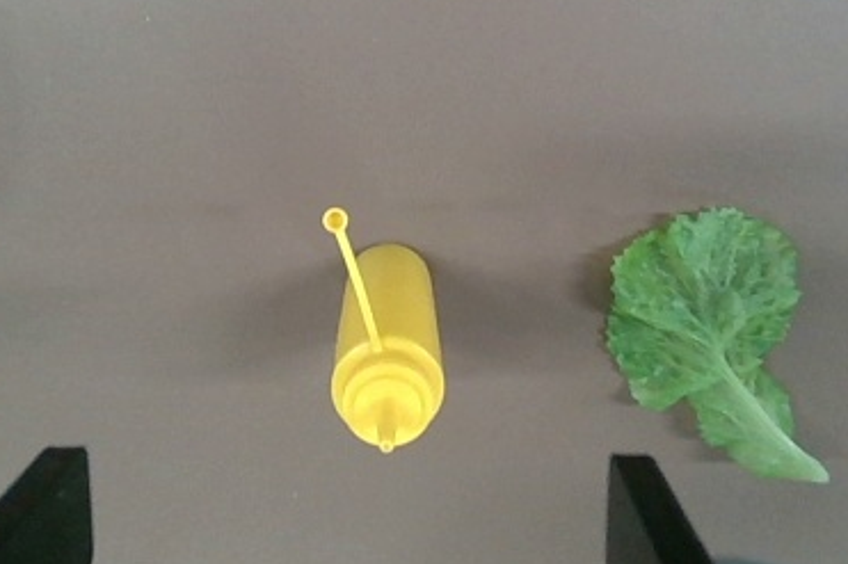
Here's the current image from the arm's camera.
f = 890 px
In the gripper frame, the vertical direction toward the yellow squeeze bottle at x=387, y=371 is down.
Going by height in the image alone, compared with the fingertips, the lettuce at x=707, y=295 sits higher.
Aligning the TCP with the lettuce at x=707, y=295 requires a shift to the right.
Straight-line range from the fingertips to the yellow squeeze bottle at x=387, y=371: 8 inches.
